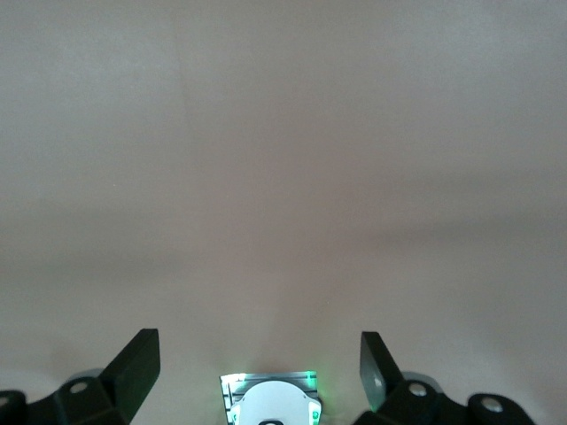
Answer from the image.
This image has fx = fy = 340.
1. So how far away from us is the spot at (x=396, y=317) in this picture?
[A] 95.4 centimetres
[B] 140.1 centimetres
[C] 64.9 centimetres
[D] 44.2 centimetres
C
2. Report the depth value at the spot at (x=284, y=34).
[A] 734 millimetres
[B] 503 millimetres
B
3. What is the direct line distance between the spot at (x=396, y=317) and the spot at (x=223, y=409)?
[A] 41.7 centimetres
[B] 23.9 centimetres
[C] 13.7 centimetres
A
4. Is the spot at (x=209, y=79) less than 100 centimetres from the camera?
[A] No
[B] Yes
B
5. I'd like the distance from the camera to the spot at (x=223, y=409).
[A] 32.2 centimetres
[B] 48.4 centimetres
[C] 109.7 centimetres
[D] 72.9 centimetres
D
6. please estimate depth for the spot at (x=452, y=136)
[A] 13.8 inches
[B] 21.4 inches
B
